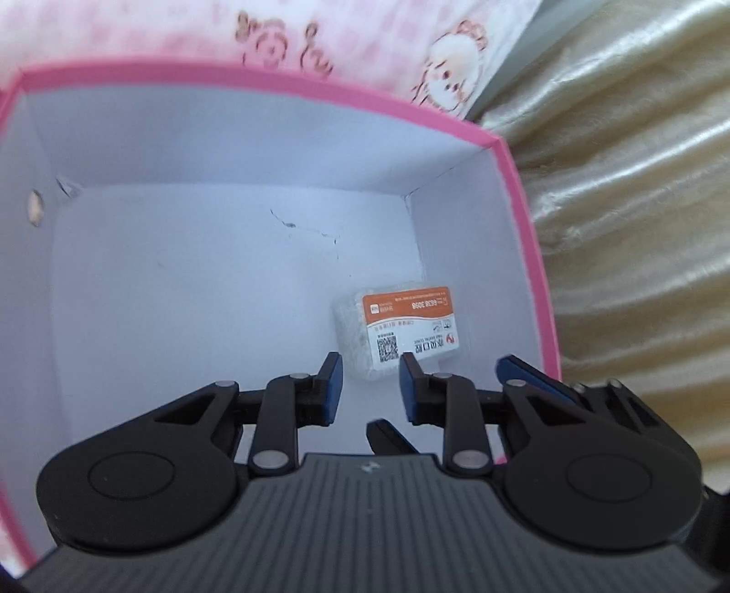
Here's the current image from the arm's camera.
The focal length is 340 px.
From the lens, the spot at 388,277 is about 10in away.
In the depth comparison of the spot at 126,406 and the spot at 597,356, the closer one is the spot at 126,406.
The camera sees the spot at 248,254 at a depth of 8in.
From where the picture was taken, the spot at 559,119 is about 17in away.
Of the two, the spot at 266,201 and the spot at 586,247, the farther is the spot at 586,247.
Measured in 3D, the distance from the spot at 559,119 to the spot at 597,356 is 15in.
